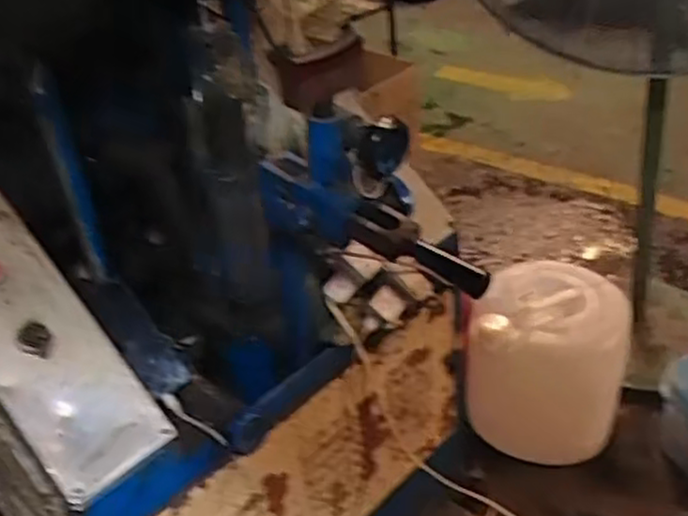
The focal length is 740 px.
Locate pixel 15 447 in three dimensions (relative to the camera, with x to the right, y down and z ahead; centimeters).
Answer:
(-34.2, 19.7, 77.3)

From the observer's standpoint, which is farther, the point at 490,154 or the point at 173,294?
the point at 490,154

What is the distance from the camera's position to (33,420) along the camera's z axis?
77.5 centimetres

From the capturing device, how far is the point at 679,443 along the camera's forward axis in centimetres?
137.1

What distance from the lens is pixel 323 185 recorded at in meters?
0.718

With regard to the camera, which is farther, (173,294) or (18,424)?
(173,294)

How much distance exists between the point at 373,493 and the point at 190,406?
379 mm

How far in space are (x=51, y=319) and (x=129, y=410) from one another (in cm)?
13.2

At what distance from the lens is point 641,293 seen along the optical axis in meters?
1.931

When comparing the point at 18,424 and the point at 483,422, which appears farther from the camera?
the point at 483,422

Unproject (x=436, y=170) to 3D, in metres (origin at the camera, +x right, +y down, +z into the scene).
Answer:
(0.317, -0.299, 2.529)

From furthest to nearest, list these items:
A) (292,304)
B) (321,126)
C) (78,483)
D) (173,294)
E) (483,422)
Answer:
1. (483,422)
2. (173,294)
3. (292,304)
4. (78,483)
5. (321,126)

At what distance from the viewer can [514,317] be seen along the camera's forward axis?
1.451 m

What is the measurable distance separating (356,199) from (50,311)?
1.202 ft

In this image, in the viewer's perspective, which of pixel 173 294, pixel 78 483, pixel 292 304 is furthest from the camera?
pixel 173 294

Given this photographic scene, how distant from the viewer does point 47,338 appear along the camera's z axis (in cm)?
80.3

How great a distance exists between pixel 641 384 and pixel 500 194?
37.22 inches

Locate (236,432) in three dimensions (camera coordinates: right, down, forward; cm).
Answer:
(-12.0, 19.4, 82.3)

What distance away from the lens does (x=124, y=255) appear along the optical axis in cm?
127.4

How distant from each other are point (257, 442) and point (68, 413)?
21.1 cm

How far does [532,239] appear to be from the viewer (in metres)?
2.254

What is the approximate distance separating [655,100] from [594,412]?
3.829 ft

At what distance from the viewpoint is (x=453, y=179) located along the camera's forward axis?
99.11 inches
